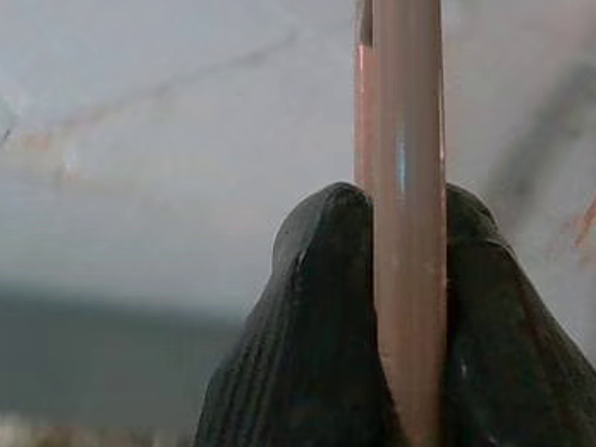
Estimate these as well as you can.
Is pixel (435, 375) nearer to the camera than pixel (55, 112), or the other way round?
Pixel (435, 375)
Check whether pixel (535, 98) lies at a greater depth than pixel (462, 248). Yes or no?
Yes
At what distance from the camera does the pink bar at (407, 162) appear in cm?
6.9 centimeters
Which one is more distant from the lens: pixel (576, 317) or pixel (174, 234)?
Pixel (576, 317)
